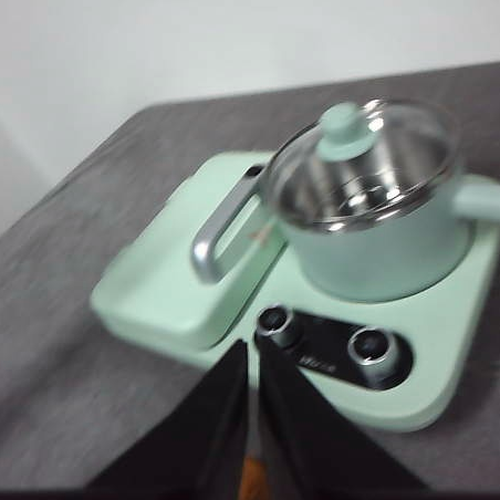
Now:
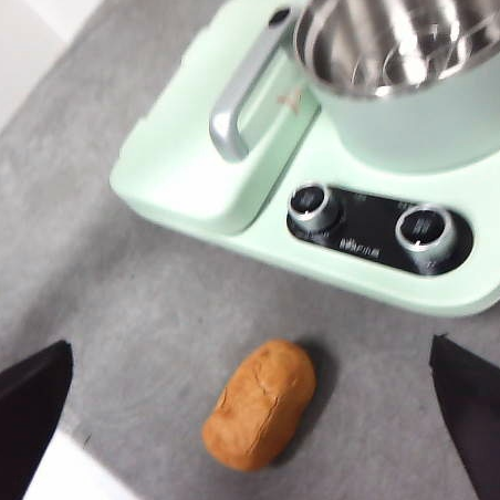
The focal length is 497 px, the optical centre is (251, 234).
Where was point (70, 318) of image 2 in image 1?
[26, 435]
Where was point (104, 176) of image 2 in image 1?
[80, 298]
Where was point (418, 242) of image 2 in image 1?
[368, 358]
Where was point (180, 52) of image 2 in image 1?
[164, 196]
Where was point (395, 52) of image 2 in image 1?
[346, 203]
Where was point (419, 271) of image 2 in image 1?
[369, 385]
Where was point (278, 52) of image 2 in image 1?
[252, 197]
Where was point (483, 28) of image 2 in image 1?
[413, 188]
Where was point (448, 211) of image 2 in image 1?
[392, 333]
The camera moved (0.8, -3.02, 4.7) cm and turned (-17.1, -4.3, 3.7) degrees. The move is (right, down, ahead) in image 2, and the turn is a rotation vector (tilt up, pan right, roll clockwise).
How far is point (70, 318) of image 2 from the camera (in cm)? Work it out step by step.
In image 1: (26, 435)
Lens distortion: small
Without the rotation = (26, 435) rotated by (17.1, 4.3, -3.7) degrees = (91, 285)
Parallax in y = 285 - 318 = -33 px
Pixels from centre = 285 - 234 = 51 px
Depth = (focal length · move down - pixels from centre · move ahead) / parallax = (497 · (-3.02) - 51 · 4.7) / (-33) = (-1500.94 - 239.7) / (-33) = -1740.64 / (-33) = 52.7 cm
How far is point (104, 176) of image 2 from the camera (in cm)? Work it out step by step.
In image 1: (80, 298)
Lens distortion: small
Without the rotation = (80, 298) rotated by (17.1, 4.3, -3.7) degrees = (120, 158)
Parallax in y = 158 - 176 = -18 px
Pixels from centre = 158 - 234 = -76 px
Depth = (focal length · move down - pixels from centre · move ahead) / parallax = (497 · (-3.02) - (-76) · 4.7) / (-18) = (-1500.94 - (-357.2)) / (-18) = -1143.74 / (-18) = 63.5 cm
